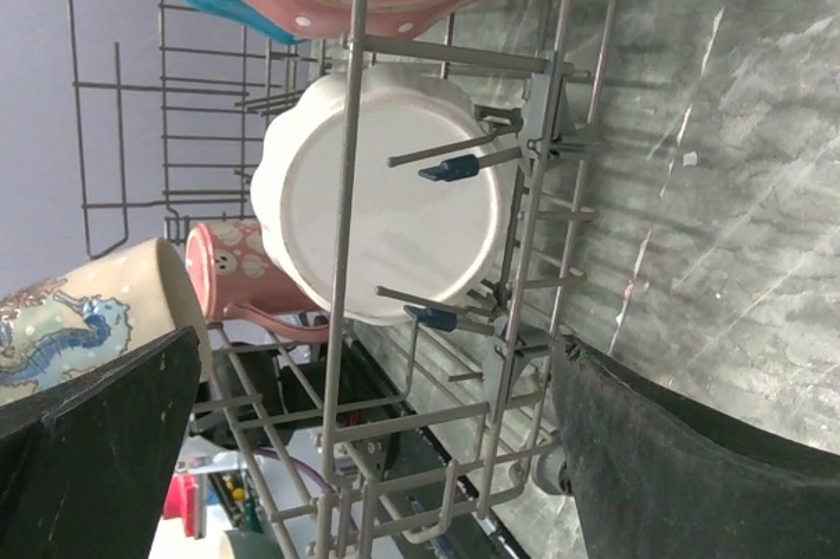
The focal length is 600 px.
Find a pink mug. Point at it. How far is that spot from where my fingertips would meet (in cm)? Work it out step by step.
Where the fingertips would meet: at (370, 343), depth ≈ 14.9 cm
Pink mug: at (246, 290), depth ≈ 49.2 cm
Ahead = object depth − fingertip depth = 49.2 − 14.9 = 34.3 cm
Right of the fingertips ≈ -11.5 cm
Down from the fingertips ≈ 0.0 cm
Distance = √(ahead² + right² + down²) = √(34.3² + (-11.5)² + 0.0²) = 36.2 cm
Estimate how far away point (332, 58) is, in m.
0.55
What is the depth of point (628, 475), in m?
0.10
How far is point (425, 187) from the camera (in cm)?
28.9
